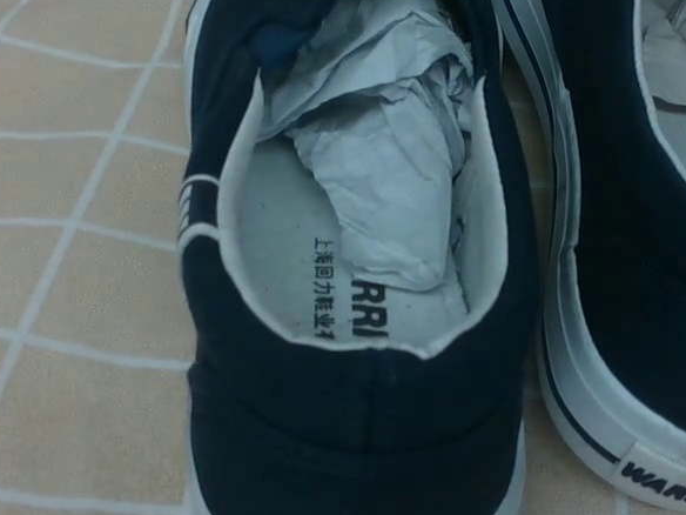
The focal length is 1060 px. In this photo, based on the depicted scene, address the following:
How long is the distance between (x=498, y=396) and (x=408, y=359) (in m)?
0.024

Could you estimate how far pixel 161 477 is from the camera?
0.799 feet

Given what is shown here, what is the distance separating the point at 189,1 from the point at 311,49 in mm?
132

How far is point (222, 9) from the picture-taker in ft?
0.980

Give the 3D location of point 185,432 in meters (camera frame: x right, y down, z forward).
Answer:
(-0.036, 0.040, 0.252)

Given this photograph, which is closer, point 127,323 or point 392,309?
point 392,309

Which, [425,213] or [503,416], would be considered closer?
[503,416]

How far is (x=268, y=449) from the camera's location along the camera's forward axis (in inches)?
7.00

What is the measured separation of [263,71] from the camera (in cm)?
24.7

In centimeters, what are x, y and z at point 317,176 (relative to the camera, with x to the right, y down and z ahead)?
(-0.6, -2.0, 26.2)

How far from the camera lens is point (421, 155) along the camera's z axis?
26.0 cm

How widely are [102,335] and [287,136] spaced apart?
0.066 m

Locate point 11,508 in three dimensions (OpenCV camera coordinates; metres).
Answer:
(-0.069, 0.053, 0.239)

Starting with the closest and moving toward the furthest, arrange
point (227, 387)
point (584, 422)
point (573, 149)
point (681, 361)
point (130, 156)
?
point (227, 387) → point (681, 361) → point (584, 422) → point (573, 149) → point (130, 156)

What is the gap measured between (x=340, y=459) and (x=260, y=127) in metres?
0.102

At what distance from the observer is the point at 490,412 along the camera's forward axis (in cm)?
18.1

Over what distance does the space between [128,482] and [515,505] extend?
0.284 feet

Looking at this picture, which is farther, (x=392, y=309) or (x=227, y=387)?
(x=392, y=309)

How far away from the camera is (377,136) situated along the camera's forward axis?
10.39 inches

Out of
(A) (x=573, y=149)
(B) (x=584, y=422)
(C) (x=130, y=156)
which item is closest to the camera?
(B) (x=584, y=422)

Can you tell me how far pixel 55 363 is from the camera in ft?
0.872

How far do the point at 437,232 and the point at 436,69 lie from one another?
40mm

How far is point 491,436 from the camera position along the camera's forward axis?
0.186m
